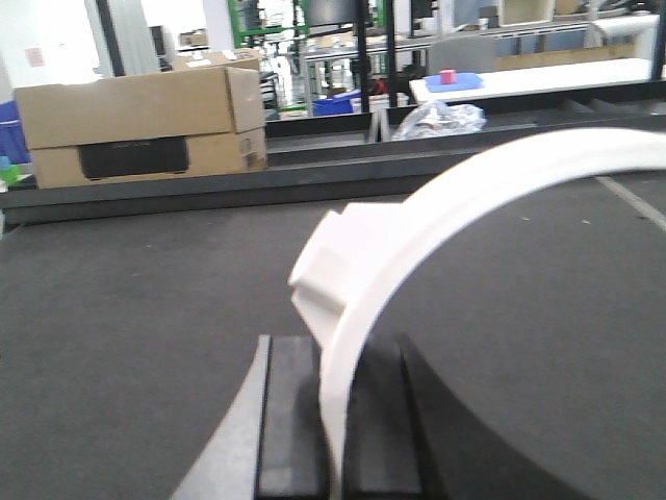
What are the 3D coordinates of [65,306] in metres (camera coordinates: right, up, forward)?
(-0.409, -0.111, 0.802)

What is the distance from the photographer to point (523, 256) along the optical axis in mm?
774

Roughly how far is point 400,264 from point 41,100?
117.9 centimetres

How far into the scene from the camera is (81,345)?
69.8cm

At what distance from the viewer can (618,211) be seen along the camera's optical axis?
34.17 inches

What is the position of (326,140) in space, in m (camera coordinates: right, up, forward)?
(-0.010, 0.330, 1.780)

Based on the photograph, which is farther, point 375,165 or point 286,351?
point 375,165

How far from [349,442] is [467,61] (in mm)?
3115

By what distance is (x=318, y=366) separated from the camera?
3.73 inches

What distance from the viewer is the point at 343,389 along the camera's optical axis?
87 millimetres

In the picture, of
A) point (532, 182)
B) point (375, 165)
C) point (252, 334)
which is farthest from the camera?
point (375, 165)

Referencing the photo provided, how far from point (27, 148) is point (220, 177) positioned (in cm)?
42.1

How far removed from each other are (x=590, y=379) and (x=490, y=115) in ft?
5.083

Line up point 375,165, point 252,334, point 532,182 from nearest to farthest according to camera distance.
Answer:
1. point 532,182
2. point 252,334
3. point 375,165

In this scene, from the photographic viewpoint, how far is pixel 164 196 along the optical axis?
43.38 inches

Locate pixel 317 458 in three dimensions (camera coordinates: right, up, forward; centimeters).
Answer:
(-0.2, -3.4, 7.9)

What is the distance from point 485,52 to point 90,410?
2.832m

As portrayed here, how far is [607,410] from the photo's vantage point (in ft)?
1.598

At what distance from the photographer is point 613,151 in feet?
0.292

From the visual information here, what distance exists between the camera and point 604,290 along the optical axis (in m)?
0.669

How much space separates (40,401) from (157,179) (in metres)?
0.570

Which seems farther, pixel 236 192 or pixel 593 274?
pixel 236 192

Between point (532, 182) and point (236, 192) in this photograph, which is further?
point (236, 192)
